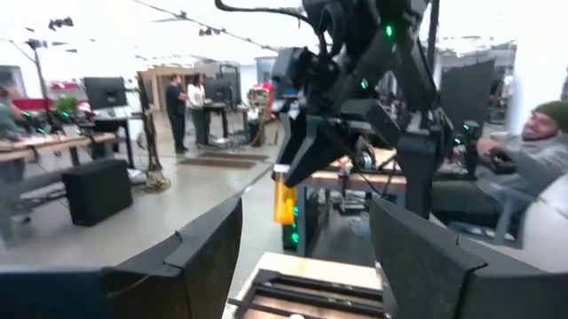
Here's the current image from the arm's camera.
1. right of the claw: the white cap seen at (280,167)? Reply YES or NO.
NO.
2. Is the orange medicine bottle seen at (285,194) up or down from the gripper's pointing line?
Down.
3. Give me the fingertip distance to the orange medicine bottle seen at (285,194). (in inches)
Approximately 7.2 inches.
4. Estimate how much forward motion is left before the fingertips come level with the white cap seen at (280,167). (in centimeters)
Approximately 18.4 centimeters.
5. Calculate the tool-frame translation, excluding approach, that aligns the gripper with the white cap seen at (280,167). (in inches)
Left 0.6 inches; down 2.1 inches.
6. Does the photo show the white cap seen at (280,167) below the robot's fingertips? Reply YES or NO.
NO.
